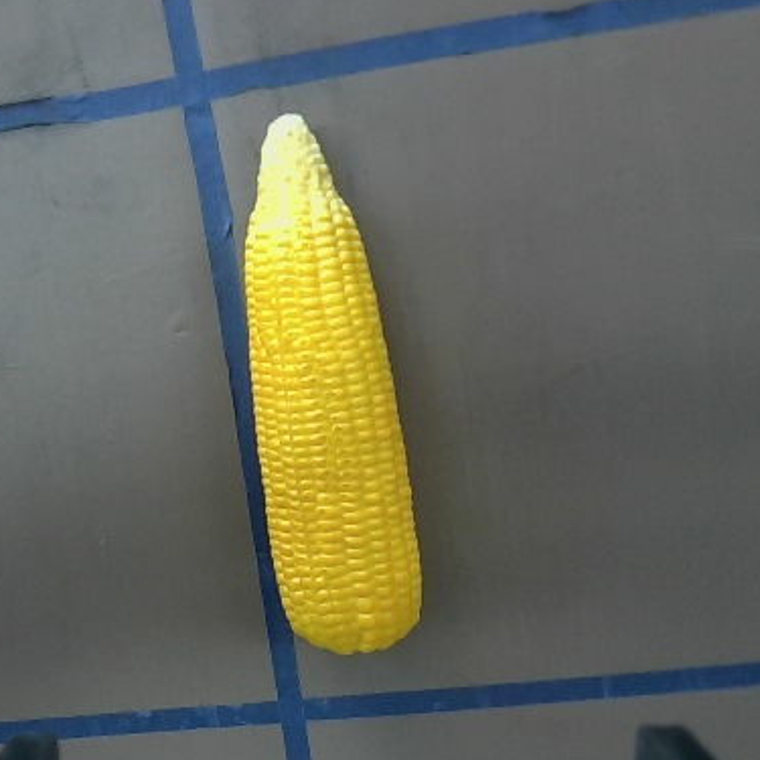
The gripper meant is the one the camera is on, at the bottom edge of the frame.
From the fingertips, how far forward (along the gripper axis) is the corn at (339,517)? 5.9 in ahead.
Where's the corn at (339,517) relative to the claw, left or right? It's right for the corn at (339,517).
